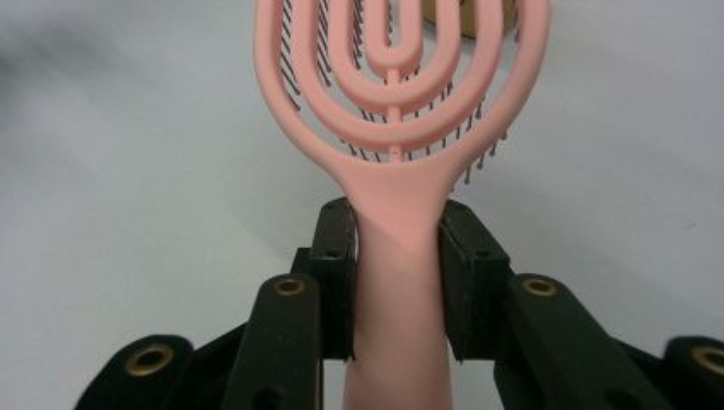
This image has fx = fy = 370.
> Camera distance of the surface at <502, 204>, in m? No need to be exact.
0.18 m
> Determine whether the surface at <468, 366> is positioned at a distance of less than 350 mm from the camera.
Yes
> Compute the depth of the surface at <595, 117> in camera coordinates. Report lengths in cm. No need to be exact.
20 cm
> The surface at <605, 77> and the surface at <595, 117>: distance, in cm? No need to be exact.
3 cm
